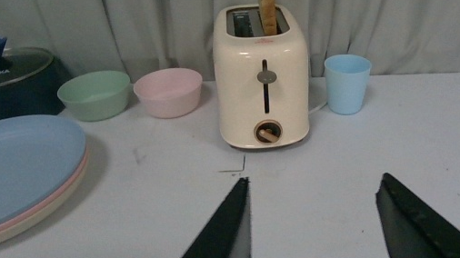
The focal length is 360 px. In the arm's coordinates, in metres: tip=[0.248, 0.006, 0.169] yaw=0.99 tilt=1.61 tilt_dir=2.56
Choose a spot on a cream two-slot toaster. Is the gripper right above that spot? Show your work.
Cream two-slot toaster: at (261, 69)
Where the gripper would land: below the image
Gap right in the image ~ -0.024 m
Gap up in the image ~ 0.349 m
Image right, in the arm's axes = (cos(yaw), sin(yaw)) = (cos(0.99), sin(0.99)) = (0.549, 0.836)
Image up, in the arm's axes = (-sin(yaw), cos(yaw)) = (-0.836, 0.549)
Move = gap right * image right + gap up * image up = -0.024 * (0.549, 0.836) + 0.349 * (-0.836, 0.549) = (-0.305, 0.172) m
Goal = tip + move = (0.248, 0.006) + (-0.305, 0.172) = (-0.057, 0.178) m
Length of the move = sqrt((-0.305)**2 + 0.172**2) = 0.350 m
Lined up (within 0.02 m)? 0.350 >= 0.02, so no
